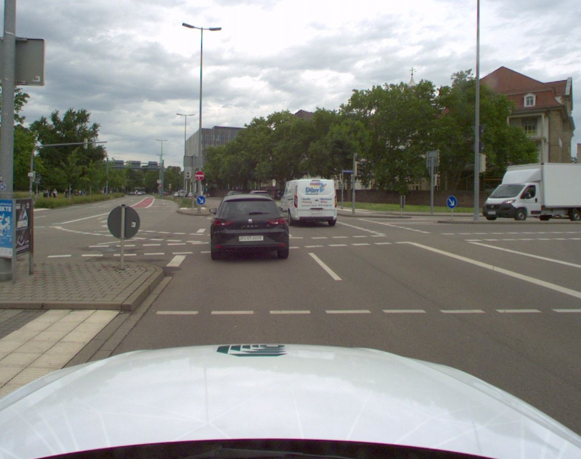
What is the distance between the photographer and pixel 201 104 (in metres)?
26.4

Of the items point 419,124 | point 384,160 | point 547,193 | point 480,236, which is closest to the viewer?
point 480,236

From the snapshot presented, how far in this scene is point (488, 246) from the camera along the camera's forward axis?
12.2m

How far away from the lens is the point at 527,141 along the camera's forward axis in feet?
190

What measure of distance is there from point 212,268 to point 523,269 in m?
6.07

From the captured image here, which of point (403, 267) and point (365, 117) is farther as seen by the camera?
point (365, 117)

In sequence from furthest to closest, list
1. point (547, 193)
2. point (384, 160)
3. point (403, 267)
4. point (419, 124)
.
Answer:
point (384, 160) > point (419, 124) > point (547, 193) > point (403, 267)

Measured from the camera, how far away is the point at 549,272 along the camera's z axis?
8.42 metres

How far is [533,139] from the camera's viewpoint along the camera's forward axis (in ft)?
215

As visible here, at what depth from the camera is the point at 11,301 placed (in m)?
5.18

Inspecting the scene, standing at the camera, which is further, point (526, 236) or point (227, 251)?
point (526, 236)

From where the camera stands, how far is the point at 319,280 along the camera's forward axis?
735 centimetres

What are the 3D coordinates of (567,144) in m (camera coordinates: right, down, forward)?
(46.54, -14.62, 75.32)

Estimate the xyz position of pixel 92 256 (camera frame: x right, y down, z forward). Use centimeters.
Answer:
(-483, 64, 964)

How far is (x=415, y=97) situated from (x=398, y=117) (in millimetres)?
5363

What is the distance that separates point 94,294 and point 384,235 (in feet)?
35.9

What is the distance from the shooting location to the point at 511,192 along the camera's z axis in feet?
83.9

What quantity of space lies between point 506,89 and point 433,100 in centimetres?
1512

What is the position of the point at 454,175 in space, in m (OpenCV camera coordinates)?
(23.72, -8.06, 63.88)

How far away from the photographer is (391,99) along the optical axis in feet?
203

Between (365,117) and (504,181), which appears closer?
(504,181)

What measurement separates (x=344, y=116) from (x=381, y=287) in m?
63.0

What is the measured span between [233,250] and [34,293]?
3.60 meters
